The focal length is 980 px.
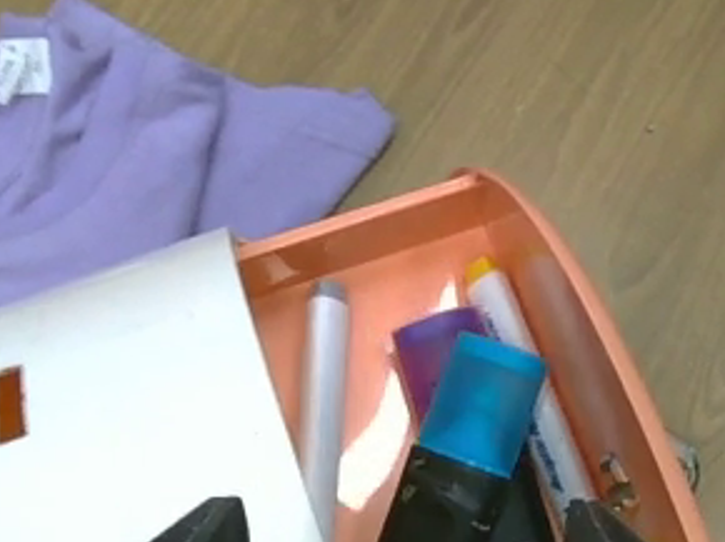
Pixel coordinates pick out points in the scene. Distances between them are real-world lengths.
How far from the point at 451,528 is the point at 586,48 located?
363mm

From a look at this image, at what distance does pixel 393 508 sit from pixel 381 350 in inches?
2.02

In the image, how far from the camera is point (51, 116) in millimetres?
475

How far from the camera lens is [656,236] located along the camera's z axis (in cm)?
49.2

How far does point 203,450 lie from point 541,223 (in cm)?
9.7

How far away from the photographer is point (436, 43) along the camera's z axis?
54.0cm

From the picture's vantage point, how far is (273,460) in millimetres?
199

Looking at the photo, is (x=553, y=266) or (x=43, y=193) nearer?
(x=553, y=266)

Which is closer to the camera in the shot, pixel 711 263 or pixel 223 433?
pixel 223 433

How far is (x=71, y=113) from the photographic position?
480 millimetres

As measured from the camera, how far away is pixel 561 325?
24.1cm

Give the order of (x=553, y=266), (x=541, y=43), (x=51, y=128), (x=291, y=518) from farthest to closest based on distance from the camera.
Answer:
(x=541, y=43)
(x=51, y=128)
(x=553, y=266)
(x=291, y=518)

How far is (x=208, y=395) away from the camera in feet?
0.686

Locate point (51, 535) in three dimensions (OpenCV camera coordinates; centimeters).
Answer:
(-6.2, 5.3, 19.7)

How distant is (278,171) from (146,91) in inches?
2.78

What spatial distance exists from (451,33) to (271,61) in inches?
3.81

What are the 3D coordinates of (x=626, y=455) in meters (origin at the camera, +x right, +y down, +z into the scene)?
(0.061, 0.042, 0.218)

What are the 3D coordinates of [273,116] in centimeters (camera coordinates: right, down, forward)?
(-4.3, -7.5, 50.3)

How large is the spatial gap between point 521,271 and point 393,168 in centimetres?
25.0

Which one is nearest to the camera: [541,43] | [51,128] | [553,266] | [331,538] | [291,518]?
[291,518]

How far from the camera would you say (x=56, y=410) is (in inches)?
8.42

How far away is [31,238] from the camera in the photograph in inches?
18.32

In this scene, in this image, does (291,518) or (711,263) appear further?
(711,263)
